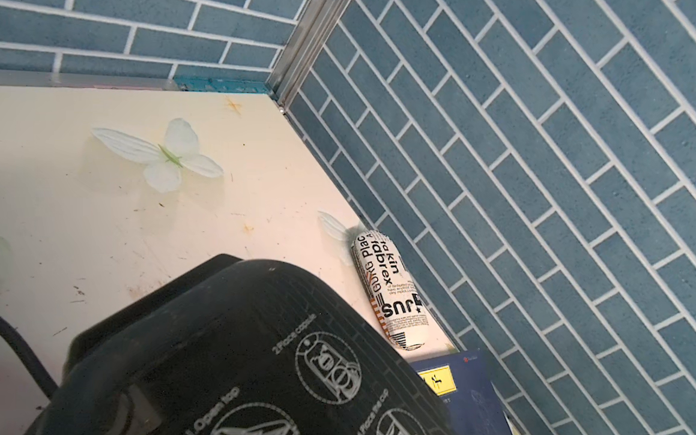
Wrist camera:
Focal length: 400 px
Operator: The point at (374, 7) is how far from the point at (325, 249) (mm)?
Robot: 315 mm or so.
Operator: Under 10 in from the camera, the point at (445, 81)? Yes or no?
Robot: no
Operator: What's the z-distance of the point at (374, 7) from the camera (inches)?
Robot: Approximately 22 in.
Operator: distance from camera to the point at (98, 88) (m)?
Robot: Depth: 0.47 m.
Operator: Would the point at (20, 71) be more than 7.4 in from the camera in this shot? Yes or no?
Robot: yes
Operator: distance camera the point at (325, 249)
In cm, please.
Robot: Estimated at 51 cm.
